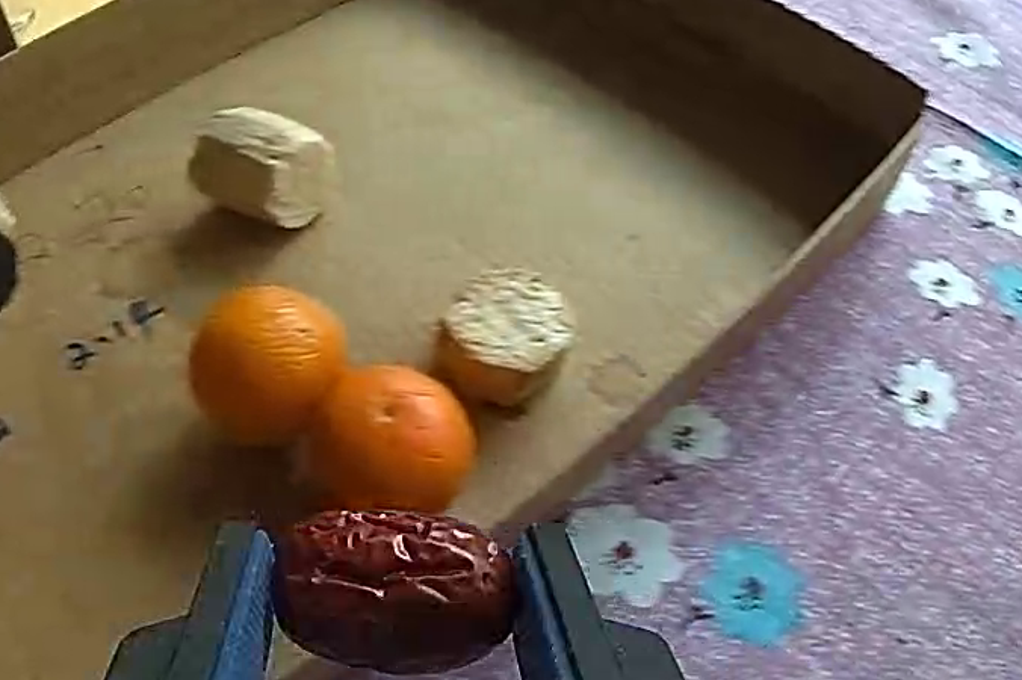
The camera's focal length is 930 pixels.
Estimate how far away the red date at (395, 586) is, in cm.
12.0
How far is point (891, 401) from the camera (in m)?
0.204
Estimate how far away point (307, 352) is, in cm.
19.0
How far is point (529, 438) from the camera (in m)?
0.207
